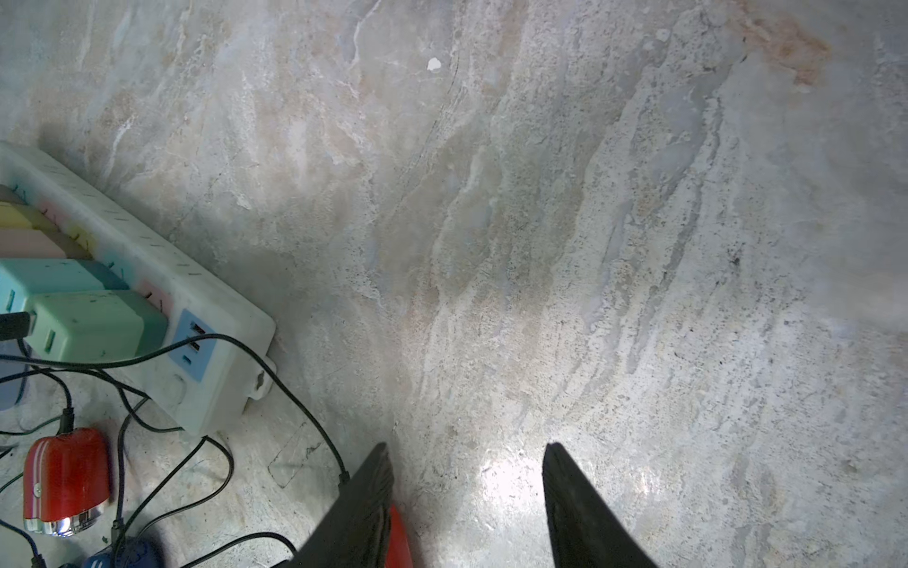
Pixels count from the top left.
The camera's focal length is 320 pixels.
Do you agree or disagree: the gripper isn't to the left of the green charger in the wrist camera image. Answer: agree
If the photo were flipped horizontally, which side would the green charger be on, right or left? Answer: right
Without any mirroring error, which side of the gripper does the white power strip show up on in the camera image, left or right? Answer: left
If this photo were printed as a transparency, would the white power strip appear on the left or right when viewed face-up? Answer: left
